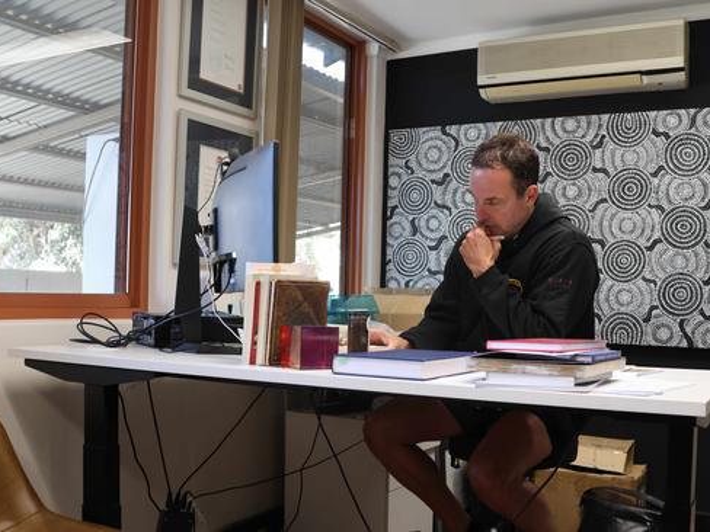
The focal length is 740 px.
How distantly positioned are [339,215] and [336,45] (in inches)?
36.7

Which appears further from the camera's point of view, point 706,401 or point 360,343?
point 360,343

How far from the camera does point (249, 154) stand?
1969mm

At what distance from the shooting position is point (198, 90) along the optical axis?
112 inches

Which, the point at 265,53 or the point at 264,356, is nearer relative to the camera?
the point at 264,356

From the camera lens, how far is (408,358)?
4.42ft

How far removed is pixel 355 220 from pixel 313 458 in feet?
5.53

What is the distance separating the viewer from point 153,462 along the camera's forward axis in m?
2.55

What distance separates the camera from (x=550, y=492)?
125 inches

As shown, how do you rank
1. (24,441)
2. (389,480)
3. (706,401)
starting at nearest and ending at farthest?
(706,401) < (24,441) < (389,480)

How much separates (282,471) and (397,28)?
2.41 m

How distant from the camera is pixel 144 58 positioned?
106 inches

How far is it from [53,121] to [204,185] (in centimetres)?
62

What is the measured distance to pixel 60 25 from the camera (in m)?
2.48

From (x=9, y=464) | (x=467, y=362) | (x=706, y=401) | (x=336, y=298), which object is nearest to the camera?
(x=706, y=401)

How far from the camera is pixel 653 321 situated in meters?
3.53

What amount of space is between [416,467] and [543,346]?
3.15ft

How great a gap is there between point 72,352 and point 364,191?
8.48 ft

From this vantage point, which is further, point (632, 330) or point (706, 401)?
point (632, 330)

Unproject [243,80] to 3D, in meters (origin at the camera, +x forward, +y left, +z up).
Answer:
(3.10, 0.46, 0.77)

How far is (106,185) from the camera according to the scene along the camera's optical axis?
2.62 meters

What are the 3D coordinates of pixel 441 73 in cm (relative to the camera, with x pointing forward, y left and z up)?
(425, -50, 111)

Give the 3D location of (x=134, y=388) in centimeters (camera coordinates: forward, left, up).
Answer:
(246, 71, -40)
